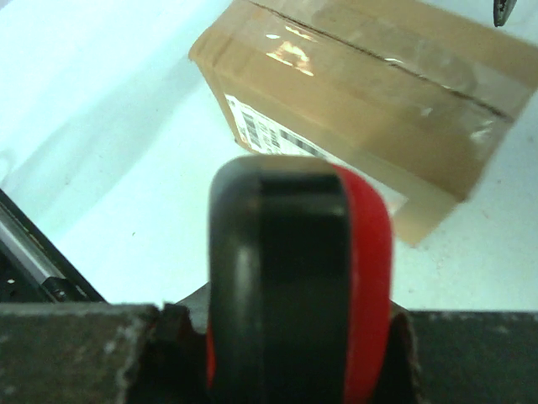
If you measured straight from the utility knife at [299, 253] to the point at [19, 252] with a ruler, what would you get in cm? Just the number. 35.7
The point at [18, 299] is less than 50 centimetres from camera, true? yes
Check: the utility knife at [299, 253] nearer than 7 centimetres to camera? yes
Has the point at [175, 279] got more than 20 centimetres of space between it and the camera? yes
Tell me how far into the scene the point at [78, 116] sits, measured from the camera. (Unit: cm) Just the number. 36.8
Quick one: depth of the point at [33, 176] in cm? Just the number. 35.5
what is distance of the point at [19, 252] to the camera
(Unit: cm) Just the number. 32.7
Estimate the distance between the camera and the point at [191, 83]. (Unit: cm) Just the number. 35.8
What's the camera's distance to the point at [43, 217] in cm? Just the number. 33.9
